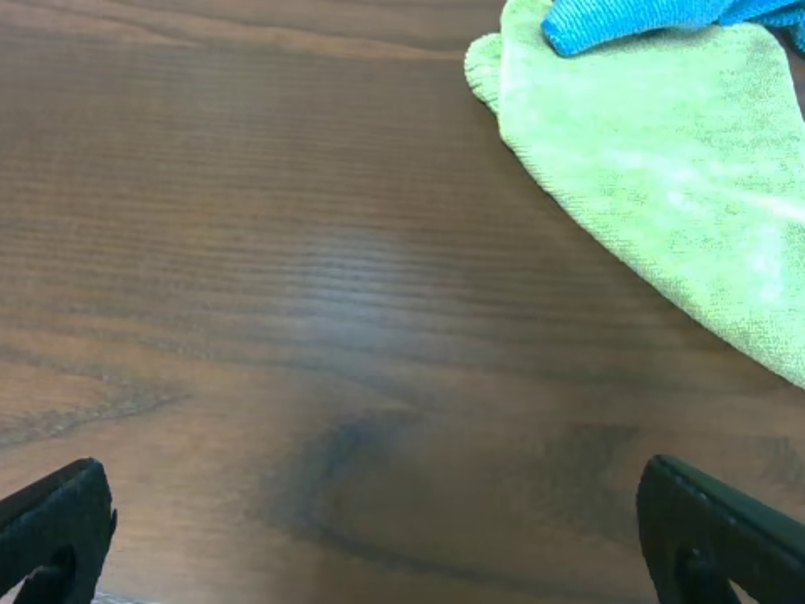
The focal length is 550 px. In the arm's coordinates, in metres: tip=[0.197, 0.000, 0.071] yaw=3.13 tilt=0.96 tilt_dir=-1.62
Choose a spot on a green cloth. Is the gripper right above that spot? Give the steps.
Green cloth: at (690, 185)
Going straight down, the gripper lands at: (350, 549)
Error right in the image ~ 0.136 m
Error up in the image ~ 0.137 m
Image right, in the arm's axes = (cos(yaw), sin(yaw)) = (cos(3.13), sin(3.13)) = (-1.000, 0.012)
Image up, in the arm's axes = (-sin(yaw), cos(yaw)) = (-0.012, -1.000)
Move = error right * image right + error up * image up = 0.136 * (-1.000, 0.012) + 0.137 * (-0.012, -1.000) = (-0.138, -0.135) m
Goal = tip + move = (0.197, 0.000) + (-0.138, -0.135) = (0.059, -0.135) m
Distance to move = sqrt((-0.138)**2 + (-0.135)**2) = 0.193 m
Lined up (within 0.02 m)? 0.193 >= 0.02, so no
